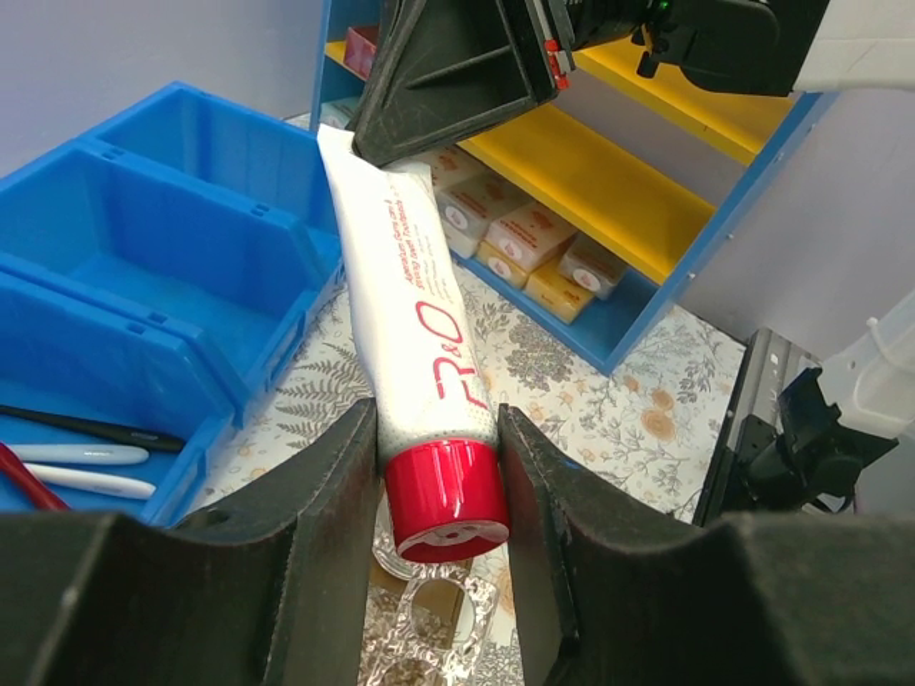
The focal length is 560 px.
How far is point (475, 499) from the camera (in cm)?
11.7
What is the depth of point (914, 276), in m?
0.659
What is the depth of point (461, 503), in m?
0.116
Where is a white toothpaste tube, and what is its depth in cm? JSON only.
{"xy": [415, 346], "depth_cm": 13.8}
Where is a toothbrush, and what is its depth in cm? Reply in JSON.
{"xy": [93, 482], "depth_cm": 38.4}
